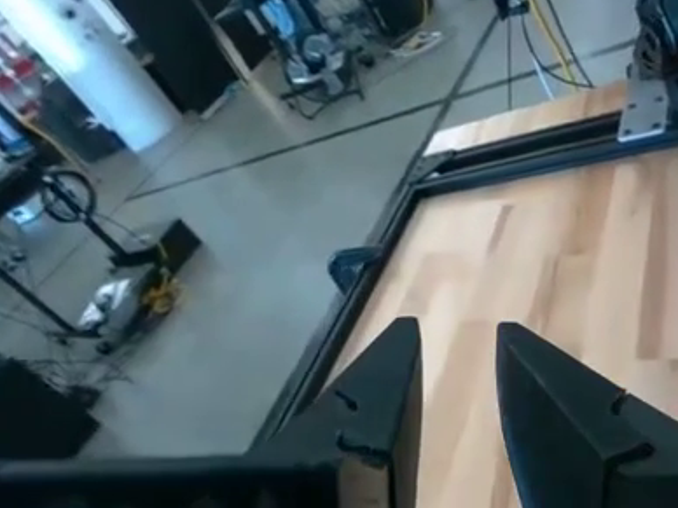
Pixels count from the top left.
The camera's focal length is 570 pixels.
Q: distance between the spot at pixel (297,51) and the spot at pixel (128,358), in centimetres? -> 260.7 cm
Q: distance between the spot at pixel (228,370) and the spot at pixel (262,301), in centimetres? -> 40.6 cm
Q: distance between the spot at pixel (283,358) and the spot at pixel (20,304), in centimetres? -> 206.4 cm
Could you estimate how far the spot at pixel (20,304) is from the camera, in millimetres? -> 3586 mm
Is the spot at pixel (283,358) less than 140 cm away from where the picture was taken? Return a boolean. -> false
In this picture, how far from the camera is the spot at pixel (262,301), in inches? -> 109.6 in
